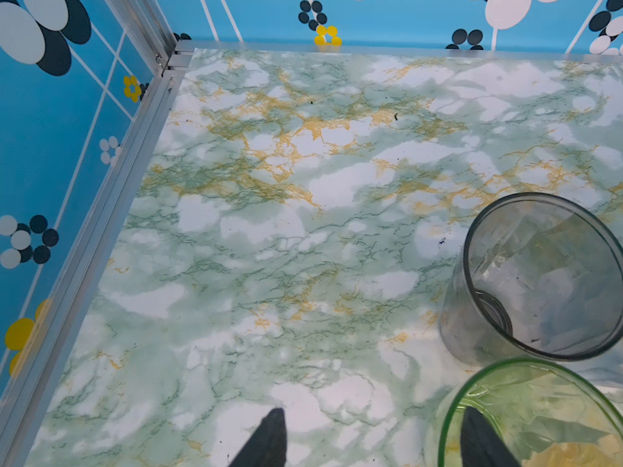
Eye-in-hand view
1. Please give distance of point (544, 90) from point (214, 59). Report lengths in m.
0.429 m
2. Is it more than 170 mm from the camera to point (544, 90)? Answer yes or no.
yes
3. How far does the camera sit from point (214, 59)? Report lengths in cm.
47.7 cm
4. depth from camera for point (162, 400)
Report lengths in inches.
11.9 in
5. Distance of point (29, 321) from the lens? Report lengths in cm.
38.7 cm
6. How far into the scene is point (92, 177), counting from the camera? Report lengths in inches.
17.7 in
